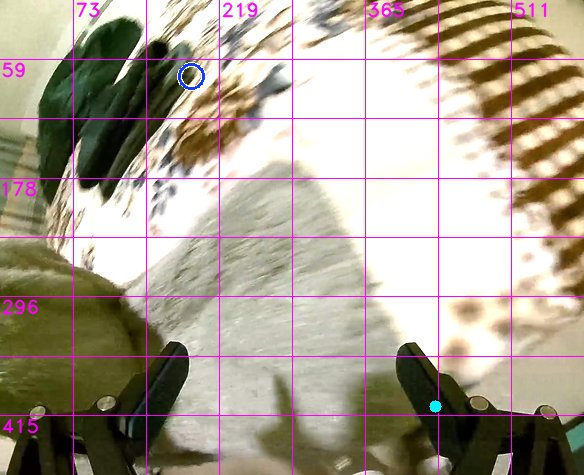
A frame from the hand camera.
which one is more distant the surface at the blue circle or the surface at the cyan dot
the surface at the blue circle
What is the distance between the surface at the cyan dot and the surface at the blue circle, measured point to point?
20.0 inches
